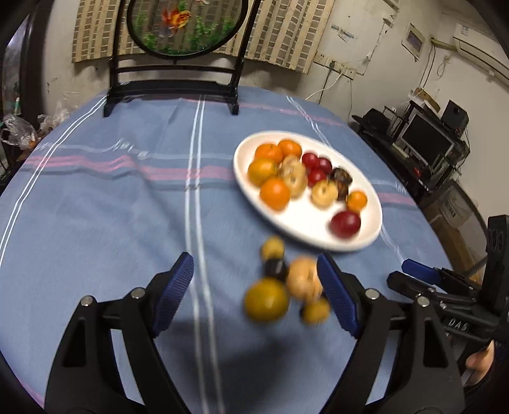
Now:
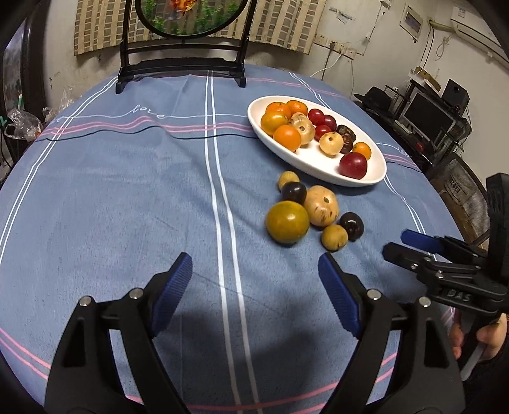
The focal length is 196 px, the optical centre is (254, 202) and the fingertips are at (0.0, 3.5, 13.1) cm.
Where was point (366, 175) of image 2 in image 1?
[359, 233]
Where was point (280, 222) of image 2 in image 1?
[258, 309]
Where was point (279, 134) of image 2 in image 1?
[266, 190]
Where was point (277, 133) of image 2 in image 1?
[264, 188]
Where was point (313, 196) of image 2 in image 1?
[296, 274]
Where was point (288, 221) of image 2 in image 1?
[266, 308]
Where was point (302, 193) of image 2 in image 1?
[284, 273]
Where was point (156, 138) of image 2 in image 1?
[133, 189]
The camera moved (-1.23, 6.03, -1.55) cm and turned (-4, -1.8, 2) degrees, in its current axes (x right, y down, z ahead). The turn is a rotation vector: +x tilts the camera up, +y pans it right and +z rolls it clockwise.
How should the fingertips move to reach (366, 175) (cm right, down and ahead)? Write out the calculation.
Match in image 1: (359, 233)
Lens distortion: too large to triangulate
Depth by eye ≈ 28.2 cm
Right of the camera ≈ 18.5 cm
Down from the camera ≈ -4.4 cm
From the fingertips = (right, down, depth) - fingertips = (18.5, -4.4, 28.2) - (0.0, 3.5, 13.1) = (18.5, -7.9, 15.1) cm
Between the fingers? no
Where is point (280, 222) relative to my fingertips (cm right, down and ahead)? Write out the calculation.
Match in image 1: (258, 309)
Lens distortion: too large to triangulate
Depth by eye ≈ 16.2 cm
Right of the camera = (x - centre x) × depth / focal length = (280 - 254) × 16.2 / 196 = 2.1 cm
Down from the camera = (y - centre y) × depth / focal length = (222 - 202) × 16.2 / 196 = 1.7 cm
From the fingertips = (right, down, depth) - fingertips = (2.1, 1.7, 16.2) - (0.0, 3.5, 13.1) = (2.1, -1.8, 3.1) cm
Between the fingers? no
